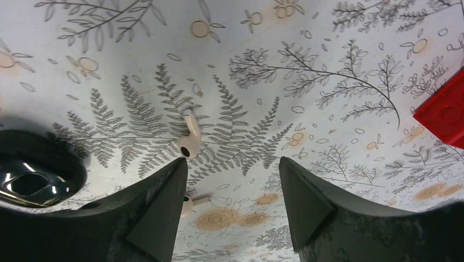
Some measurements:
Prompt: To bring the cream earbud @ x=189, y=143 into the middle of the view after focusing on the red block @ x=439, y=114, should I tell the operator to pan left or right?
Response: left

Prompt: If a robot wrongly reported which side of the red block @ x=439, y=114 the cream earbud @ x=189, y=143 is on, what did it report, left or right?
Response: right

